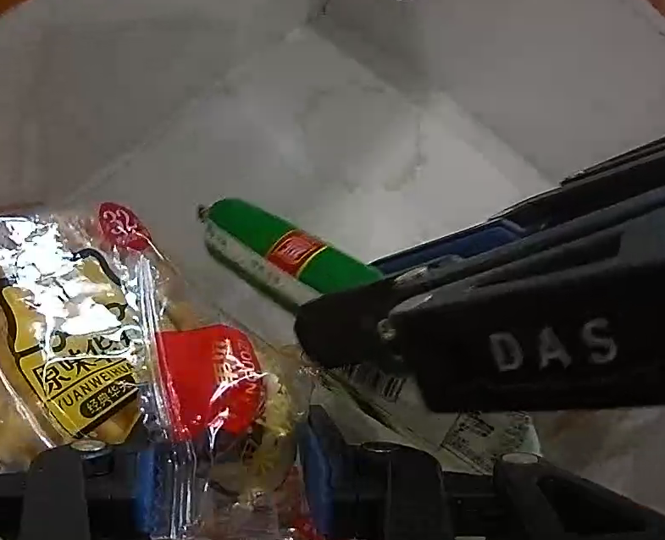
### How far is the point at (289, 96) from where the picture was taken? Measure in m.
~0.256 m.

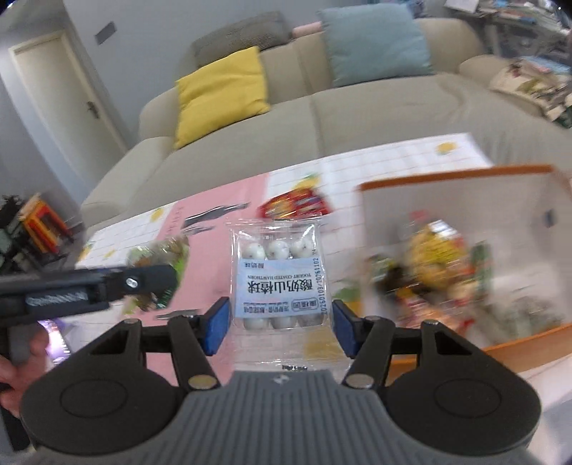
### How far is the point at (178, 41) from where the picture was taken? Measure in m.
~1.097 m.

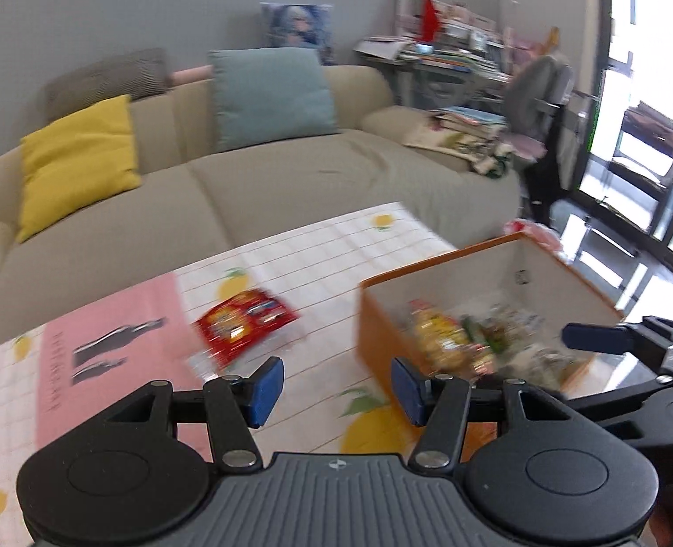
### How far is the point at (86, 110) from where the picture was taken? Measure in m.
~0.735 m.

